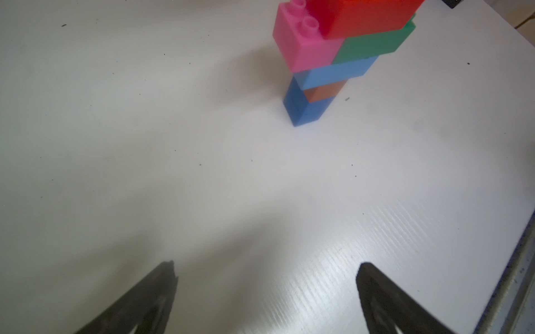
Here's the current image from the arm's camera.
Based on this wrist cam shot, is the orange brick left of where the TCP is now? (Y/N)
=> N.
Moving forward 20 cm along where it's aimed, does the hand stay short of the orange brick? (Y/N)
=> N.
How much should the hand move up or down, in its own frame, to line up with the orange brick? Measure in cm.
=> Around 6.9 cm up, I think.
